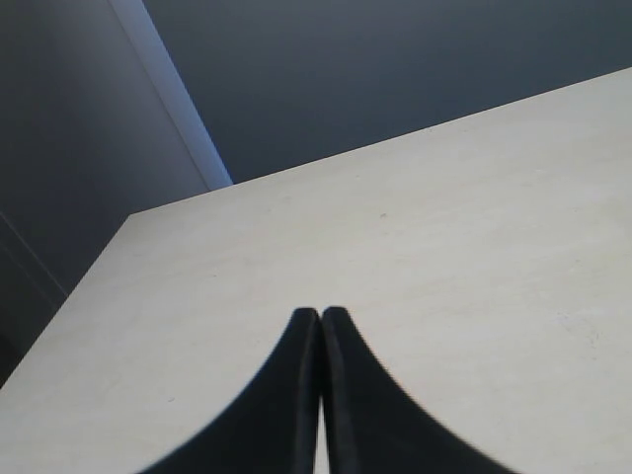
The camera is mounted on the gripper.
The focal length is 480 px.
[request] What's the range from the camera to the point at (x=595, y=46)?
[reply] 0.893 m
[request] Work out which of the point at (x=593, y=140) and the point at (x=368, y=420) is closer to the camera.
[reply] The point at (x=368, y=420)
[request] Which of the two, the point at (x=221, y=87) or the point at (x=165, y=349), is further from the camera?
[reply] The point at (x=221, y=87)
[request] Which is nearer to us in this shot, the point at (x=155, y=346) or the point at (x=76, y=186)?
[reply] The point at (x=155, y=346)
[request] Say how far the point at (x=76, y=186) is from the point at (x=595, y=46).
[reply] 1.075 m
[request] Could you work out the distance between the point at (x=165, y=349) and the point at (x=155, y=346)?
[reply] 0.015 m
